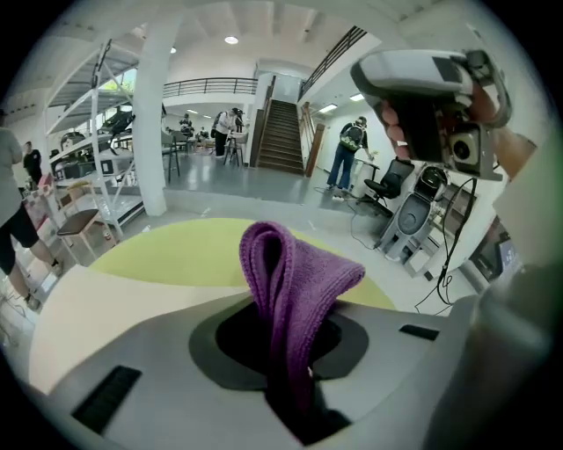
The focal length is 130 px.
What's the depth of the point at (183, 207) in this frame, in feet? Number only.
4.8

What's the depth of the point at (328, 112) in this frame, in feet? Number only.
14.0

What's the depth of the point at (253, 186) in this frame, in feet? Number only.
5.9

